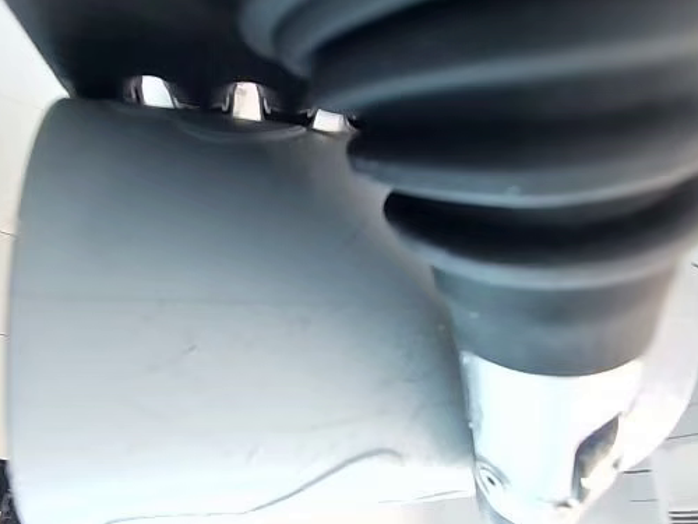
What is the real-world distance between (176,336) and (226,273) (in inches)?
0.53

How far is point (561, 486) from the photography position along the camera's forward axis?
0.078 m

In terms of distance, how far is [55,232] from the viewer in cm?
6.6

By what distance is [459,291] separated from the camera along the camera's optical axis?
66 millimetres

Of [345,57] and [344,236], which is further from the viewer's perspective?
[344,236]

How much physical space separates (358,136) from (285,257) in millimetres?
24

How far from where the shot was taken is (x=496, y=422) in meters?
0.075

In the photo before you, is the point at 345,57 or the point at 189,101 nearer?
the point at 345,57

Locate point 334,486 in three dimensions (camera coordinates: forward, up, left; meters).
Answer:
(0.085, -0.045, 0.003)

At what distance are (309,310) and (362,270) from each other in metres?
0.012

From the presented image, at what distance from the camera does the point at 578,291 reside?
5.7 cm

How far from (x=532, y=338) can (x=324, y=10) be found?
0.176ft

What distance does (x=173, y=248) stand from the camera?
7.2cm

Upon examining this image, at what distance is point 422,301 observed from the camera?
81mm

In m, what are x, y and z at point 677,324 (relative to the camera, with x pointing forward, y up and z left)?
(0.093, -0.013, -0.069)

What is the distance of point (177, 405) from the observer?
7.1 centimetres

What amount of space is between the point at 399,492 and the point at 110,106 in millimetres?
97

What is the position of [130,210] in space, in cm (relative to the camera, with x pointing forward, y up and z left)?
(7.1, 0.9, 3.8)

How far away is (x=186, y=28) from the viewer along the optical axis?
0.228 feet

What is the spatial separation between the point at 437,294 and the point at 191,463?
0.178ft
